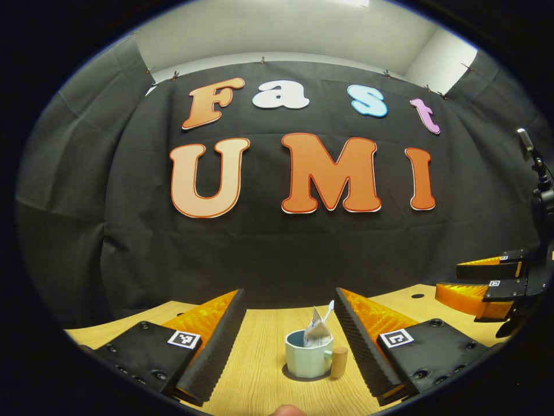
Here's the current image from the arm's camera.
Q: What's the distance from my viewpoint to the spot at (383, 139)? Use millimeters. No need to be exact. Reply in plain English.
A: That's 679mm.
Q: Looking at this photo, what's the depth of the spot at (256, 158)? Use millimeters. No need to be exact. Reply in plain English.
A: About 669mm.
Q: What's the range from the camera to the spot at (173, 285)? Use millimeters. No need to be exact. Reply in plain English.
A: Estimated at 607mm.
Q: What is the distance between the camera and the spot at (238, 245)? Use millimeters. No need to be exact. Reply in plain English.
A: 628mm.
Q: Give the depth of the spot at (360, 235) relative to the camera. Use millimeters. No need to be exact. Reply in plain English.
A: 637mm from the camera.
Q: Quick one: depth of the spot at (354, 276)? Use millimeters. No need to be exact. Reply in plain English.
A: Close to 615mm.
